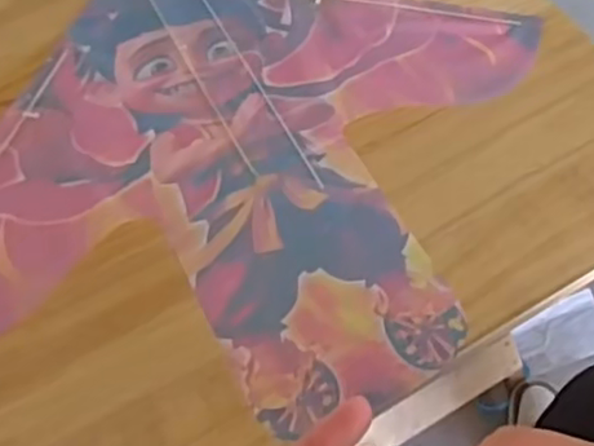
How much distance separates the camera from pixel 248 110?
822 mm

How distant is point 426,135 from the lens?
764 millimetres

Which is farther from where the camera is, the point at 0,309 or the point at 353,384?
the point at 0,309

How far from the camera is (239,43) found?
34.57 inches

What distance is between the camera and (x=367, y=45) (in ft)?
2.78

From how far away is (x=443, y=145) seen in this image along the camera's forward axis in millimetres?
754

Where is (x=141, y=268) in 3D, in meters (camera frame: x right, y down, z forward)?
(-0.137, 0.040, 0.741)

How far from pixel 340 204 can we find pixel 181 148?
0.586 feet

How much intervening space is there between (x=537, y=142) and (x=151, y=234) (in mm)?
378

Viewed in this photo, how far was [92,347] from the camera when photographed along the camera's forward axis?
0.71m

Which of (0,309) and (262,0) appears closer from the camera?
(0,309)

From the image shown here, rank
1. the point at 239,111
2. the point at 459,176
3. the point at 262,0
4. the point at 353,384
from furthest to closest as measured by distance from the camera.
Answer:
the point at 262,0 → the point at 239,111 → the point at 459,176 → the point at 353,384

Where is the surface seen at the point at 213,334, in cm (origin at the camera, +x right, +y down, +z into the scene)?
(-6.9, 9.5, 69.5)

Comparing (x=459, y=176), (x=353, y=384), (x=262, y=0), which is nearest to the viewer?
(x=353, y=384)

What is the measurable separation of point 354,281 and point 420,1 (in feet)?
1.18

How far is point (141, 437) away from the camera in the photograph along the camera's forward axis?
659mm

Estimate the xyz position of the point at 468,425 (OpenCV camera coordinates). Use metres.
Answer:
(0.247, 0.293, 1.116)

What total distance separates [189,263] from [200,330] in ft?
0.22

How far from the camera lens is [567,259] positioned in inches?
26.33

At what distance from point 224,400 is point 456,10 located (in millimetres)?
489

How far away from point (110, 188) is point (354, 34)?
0.999 feet

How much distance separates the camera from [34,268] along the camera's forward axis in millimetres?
761
